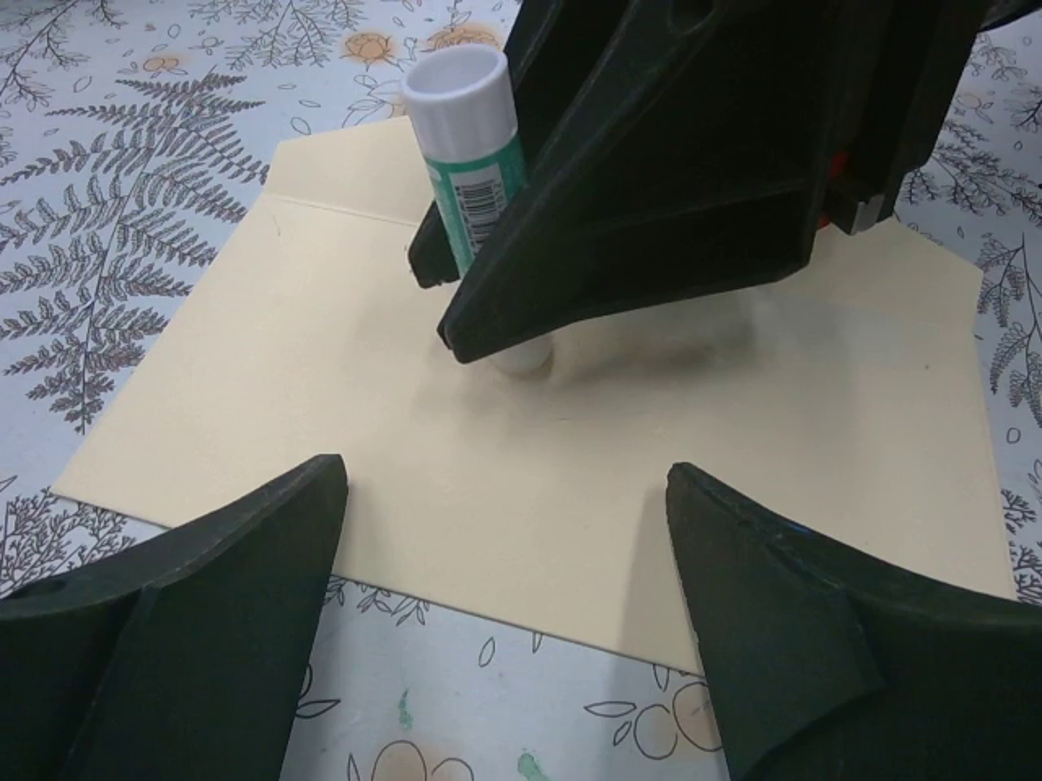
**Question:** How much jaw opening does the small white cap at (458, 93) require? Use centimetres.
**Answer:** 1.9 cm

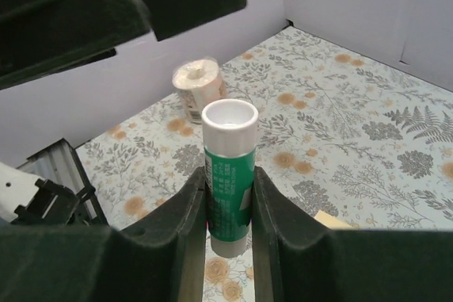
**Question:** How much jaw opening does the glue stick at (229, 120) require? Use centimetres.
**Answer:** 1.8 cm

